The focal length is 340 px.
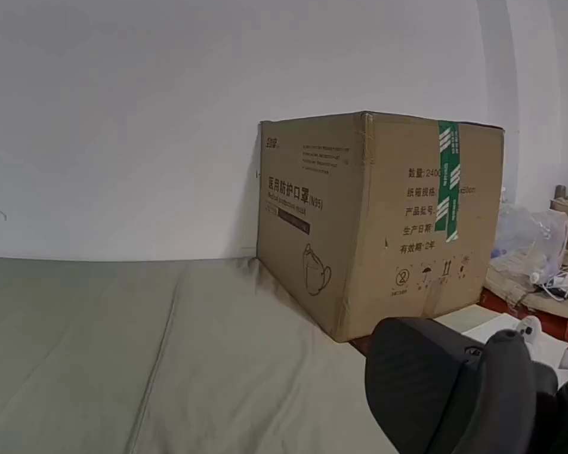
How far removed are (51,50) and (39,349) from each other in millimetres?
921

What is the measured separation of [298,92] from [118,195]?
0.750 meters

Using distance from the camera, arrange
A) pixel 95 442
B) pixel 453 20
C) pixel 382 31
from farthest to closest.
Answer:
1. pixel 453 20
2. pixel 382 31
3. pixel 95 442

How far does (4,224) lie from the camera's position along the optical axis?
875 mm

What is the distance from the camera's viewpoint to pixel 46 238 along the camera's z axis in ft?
3.126

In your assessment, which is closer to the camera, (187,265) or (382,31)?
(187,265)

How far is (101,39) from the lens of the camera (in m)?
0.862

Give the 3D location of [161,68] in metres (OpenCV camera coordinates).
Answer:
(-0.386, -0.523, 0.976)

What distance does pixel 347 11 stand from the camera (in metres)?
1.199

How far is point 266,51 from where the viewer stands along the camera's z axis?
1.110 meters

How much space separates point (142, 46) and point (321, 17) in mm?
704

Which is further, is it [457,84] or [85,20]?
[457,84]

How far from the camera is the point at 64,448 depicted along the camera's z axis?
0.347 m

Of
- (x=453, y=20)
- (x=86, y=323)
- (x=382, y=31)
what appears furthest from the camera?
(x=453, y=20)

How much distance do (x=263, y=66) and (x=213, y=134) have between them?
30.8cm

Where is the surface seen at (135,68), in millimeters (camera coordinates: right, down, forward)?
(-467, -515, 939)

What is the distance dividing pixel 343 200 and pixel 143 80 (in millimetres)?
747

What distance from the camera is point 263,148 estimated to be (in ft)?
3.862

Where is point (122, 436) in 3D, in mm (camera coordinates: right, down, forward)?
(-204, 321, 404)

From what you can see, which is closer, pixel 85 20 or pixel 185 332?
pixel 185 332

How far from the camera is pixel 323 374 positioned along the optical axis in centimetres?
63.4

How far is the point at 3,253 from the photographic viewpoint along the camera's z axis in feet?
2.939

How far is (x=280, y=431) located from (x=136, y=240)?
2.753 feet
